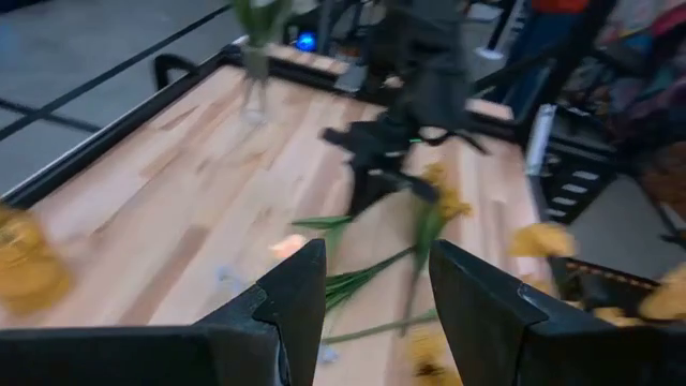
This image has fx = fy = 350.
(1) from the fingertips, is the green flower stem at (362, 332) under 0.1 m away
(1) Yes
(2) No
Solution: 2
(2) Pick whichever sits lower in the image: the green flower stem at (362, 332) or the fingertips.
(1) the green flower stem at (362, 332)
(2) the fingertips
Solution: 1
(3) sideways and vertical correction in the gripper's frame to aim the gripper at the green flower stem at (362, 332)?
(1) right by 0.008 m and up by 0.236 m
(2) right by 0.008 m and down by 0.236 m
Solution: 2
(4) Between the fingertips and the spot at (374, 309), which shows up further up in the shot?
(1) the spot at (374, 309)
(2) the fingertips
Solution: 2
